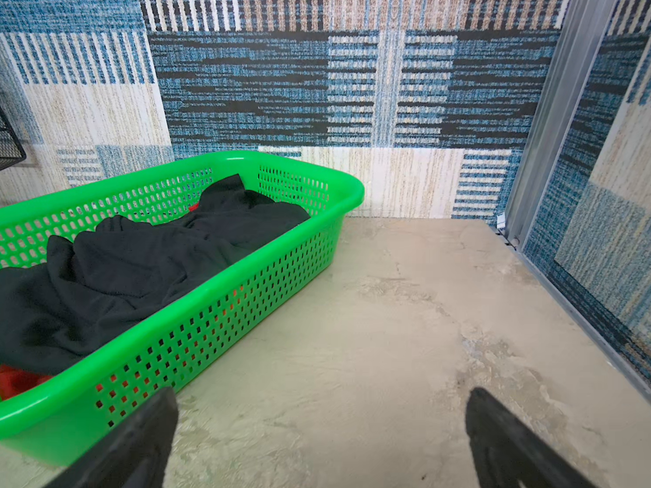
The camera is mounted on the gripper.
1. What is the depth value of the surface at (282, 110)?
It's roughly 17.5 in from the lens.
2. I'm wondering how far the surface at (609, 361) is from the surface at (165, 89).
Somewhere around 24.0 in.
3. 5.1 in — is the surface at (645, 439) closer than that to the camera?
no
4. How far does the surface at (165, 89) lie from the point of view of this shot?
Somewhere near 17.2 in.
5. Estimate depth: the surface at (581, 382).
Looks like 9.7 in.
